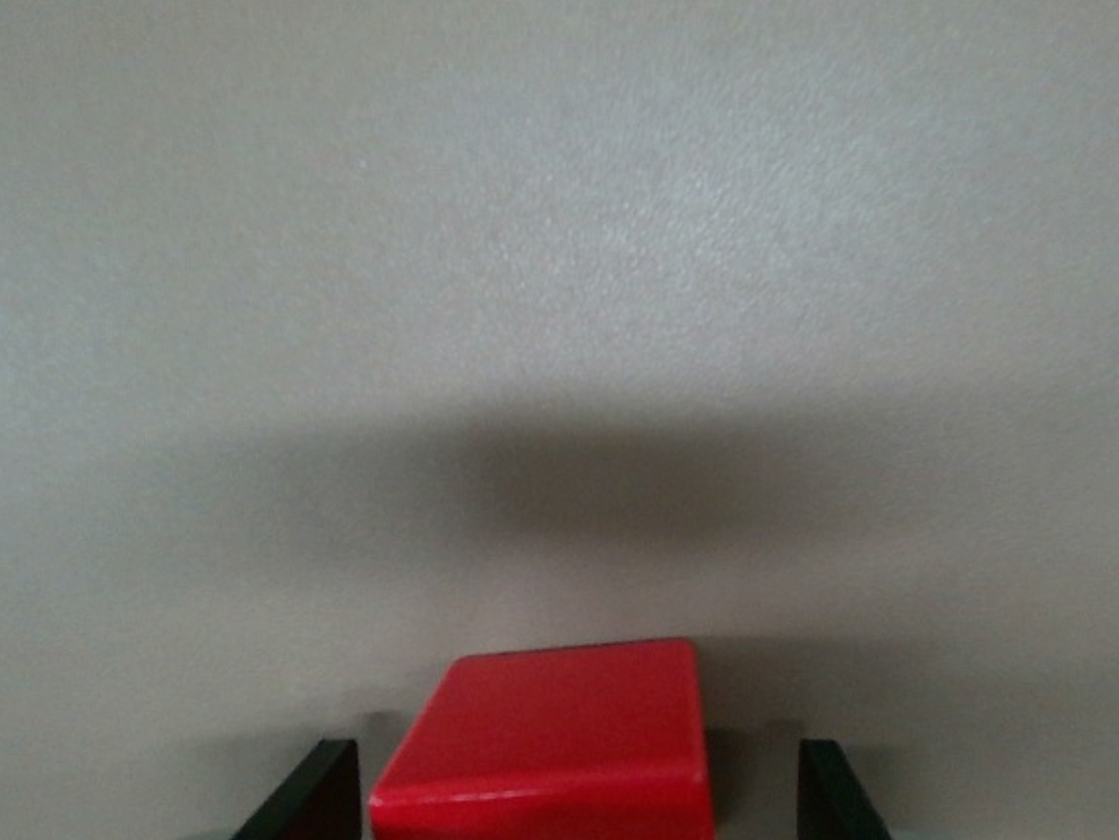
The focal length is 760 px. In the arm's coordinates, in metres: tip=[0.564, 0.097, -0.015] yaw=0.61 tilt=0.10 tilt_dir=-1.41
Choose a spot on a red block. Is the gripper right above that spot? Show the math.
Red block: pixel (539, 805)
Going straight down, the gripper lands at: (579, 759)
Offset right in the picture: about 0.001 m
Offset up in the picture: about 0.024 m (measured parallel to the ground, though from here the point appears below the landing spot)
Picture right, in the arm's axes = (cos(yaw), sin(yaw)) = (cos(0.61), sin(0.61)) = (0.820, 0.573)
Picture up, in the arm's axes = (-sin(yaw), cos(yaw)) = (-0.573, 0.820)
Move = offset right * picture right + offset up * picture up = 0.001 * (0.820, 0.573) + 0.024 * (-0.573, 0.820) = (-0.013, 0.020) m
Goal = tip + move = (0.564, 0.097) + (-0.013, 0.020) = (0.551, 0.117) m
Length of the move = sqrt((-0.013)^2 + 0.020^2) = 0.024 m
Lined up (within 0.02 m)? 0.024 >= 0.02, so no
